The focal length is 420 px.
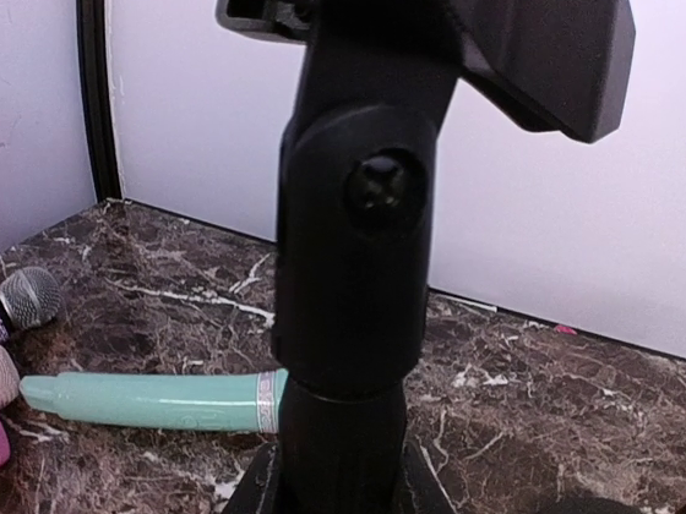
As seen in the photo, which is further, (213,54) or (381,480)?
(213,54)

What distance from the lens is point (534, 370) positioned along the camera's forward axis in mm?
294

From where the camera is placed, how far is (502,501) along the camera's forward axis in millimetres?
200

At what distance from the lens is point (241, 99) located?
410mm

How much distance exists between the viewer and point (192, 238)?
43.5 cm

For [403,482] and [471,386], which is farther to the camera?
[471,386]

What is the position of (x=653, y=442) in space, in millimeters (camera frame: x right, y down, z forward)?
(224, 135, 225)

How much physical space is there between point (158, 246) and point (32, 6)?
1.167 ft

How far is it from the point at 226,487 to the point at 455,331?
0.702 ft

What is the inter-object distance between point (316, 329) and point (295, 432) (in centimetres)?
2.3

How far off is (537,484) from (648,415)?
0.12 metres

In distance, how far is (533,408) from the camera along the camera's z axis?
0.26 m

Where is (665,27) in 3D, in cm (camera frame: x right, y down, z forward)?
(25.0, -17.4, 22.2)

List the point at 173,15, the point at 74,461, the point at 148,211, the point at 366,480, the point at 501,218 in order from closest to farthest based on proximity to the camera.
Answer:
the point at 366,480
the point at 74,461
the point at 501,218
the point at 173,15
the point at 148,211

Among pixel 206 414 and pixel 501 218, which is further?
pixel 501 218

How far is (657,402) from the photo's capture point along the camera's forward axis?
258mm

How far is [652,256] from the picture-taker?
0.30 m

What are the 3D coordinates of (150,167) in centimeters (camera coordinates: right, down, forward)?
(-25.8, -12.0, 51.3)

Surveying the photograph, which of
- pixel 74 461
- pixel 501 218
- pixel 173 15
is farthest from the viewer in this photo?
pixel 173 15

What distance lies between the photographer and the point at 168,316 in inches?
12.62

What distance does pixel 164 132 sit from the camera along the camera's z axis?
47.5 centimetres

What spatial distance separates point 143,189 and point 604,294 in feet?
1.88

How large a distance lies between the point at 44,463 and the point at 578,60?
0.970ft
